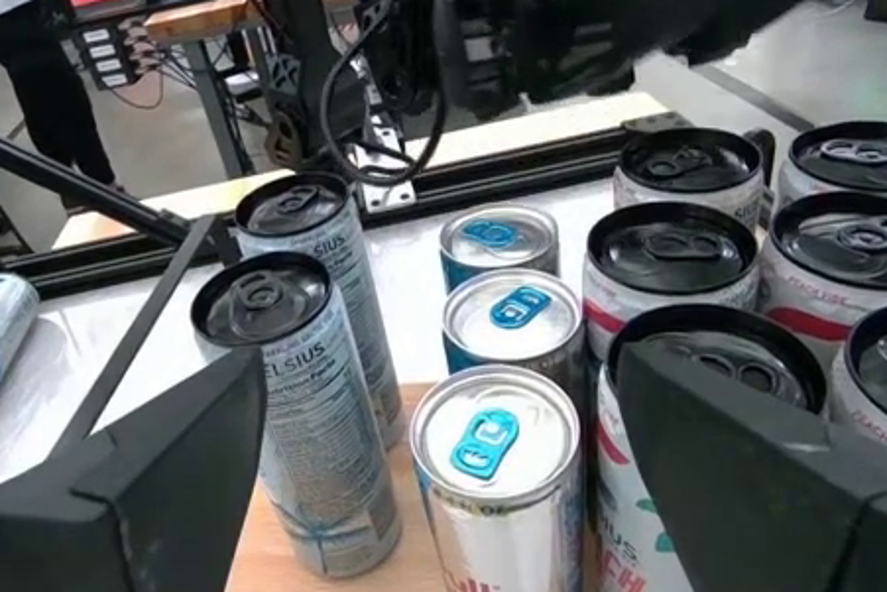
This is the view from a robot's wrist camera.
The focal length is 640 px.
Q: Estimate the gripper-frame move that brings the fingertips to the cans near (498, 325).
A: 0.030m to the right, 0.045m down, 0.122m forward
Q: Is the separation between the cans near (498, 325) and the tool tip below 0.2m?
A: yep
